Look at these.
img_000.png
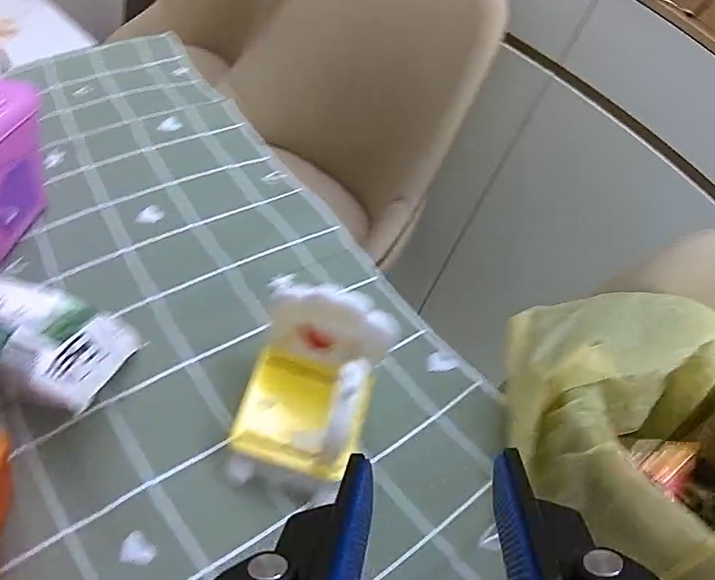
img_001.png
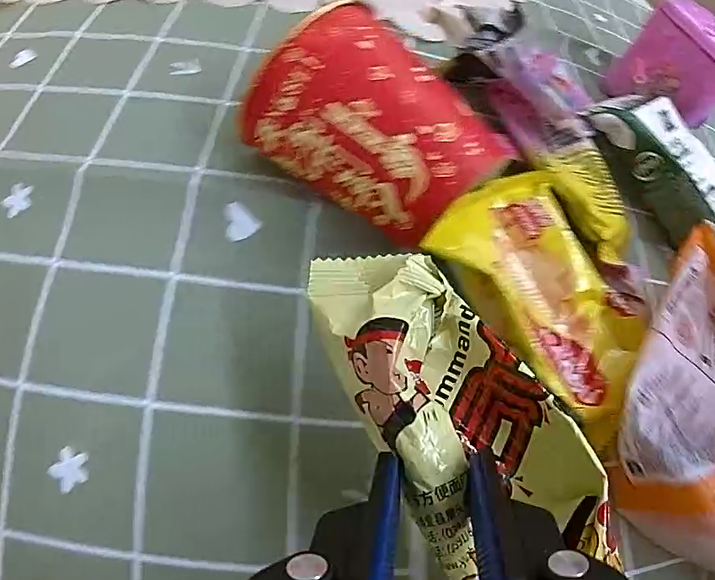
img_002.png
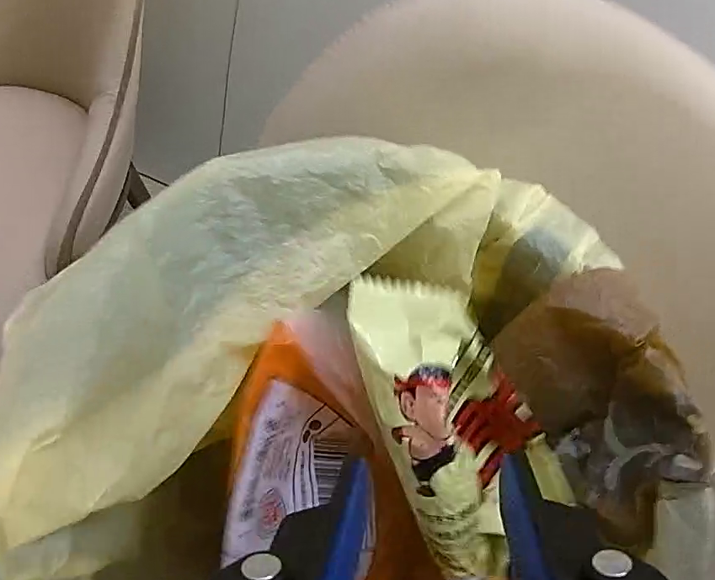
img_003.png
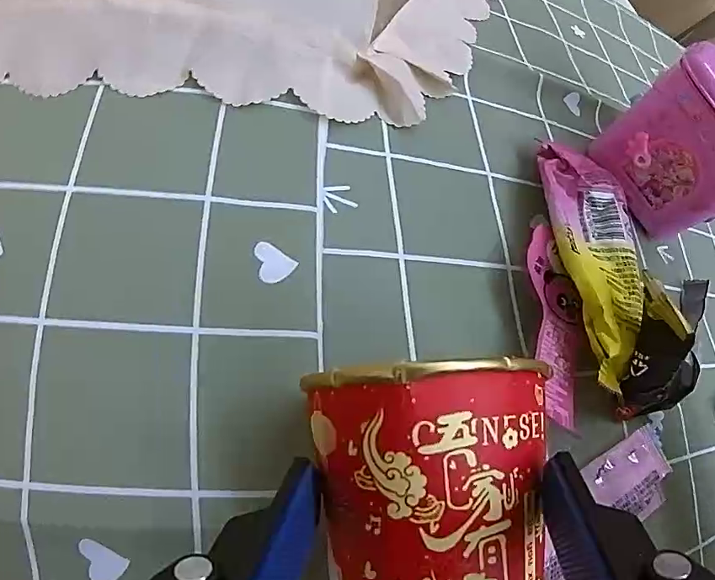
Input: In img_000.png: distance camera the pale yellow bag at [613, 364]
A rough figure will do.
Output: Roughly 23 centimeters
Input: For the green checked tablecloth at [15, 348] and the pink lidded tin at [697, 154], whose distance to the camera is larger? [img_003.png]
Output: The pink lidded tin
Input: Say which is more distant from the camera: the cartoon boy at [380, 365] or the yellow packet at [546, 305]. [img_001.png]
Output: The yellow packet
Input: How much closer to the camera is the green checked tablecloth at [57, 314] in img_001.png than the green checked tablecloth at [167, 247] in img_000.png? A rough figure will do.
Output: 14 centimeters
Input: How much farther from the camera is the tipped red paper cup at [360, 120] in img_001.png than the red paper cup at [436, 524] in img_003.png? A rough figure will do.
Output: 8 centimeters
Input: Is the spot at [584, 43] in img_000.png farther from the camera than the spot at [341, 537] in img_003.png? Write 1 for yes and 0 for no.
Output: 1
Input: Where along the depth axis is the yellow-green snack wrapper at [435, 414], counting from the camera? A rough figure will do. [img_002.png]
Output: Roughly 12 centimeters
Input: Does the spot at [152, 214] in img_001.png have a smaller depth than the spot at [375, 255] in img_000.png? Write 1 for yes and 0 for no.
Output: 1
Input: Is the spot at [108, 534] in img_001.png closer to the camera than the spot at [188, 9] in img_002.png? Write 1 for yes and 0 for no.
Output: 1
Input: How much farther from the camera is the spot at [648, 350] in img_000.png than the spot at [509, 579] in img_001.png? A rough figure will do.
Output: 18 centimeters
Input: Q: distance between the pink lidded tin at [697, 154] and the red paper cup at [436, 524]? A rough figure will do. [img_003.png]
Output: Roughly 22 centimeters
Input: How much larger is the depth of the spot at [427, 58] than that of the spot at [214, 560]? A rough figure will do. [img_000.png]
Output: Roughly 52 centimeters
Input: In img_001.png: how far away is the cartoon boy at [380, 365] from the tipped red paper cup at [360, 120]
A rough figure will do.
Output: Roughly 9 centimeters
